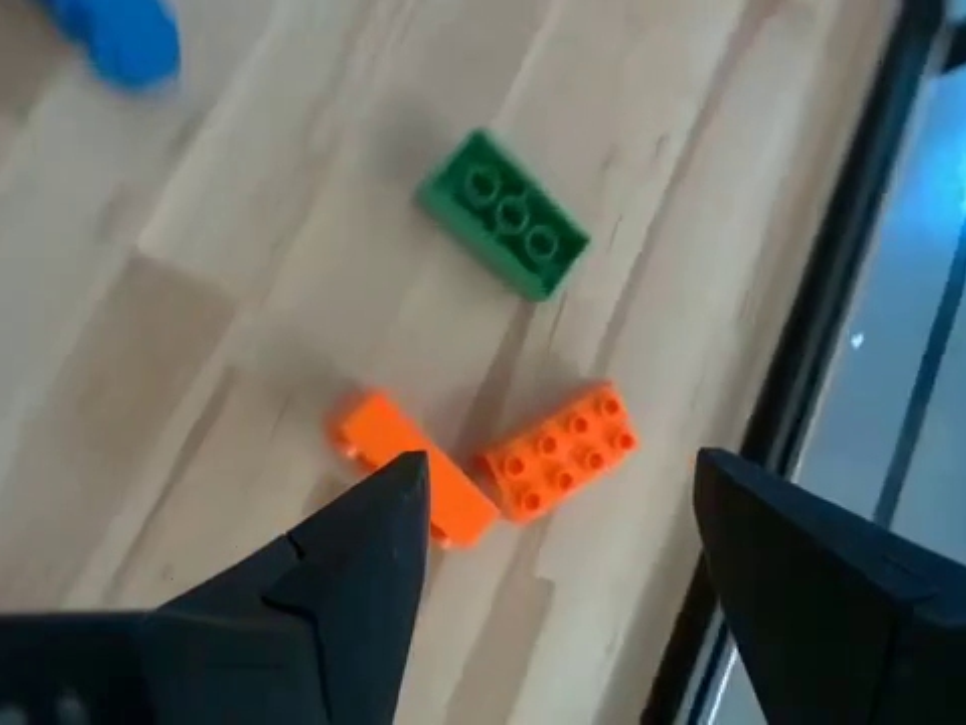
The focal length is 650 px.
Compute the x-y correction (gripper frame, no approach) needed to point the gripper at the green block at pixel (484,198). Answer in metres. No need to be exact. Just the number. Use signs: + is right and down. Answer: -0.02, -0.03
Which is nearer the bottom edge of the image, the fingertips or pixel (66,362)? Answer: the fingertips
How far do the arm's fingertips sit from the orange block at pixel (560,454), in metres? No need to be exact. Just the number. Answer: 0.15
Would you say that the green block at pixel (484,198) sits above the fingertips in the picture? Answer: yes
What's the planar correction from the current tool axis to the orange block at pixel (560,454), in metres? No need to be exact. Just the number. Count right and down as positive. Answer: 0.01, 0.07
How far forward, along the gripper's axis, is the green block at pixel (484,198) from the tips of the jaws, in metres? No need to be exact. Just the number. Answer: 0.16
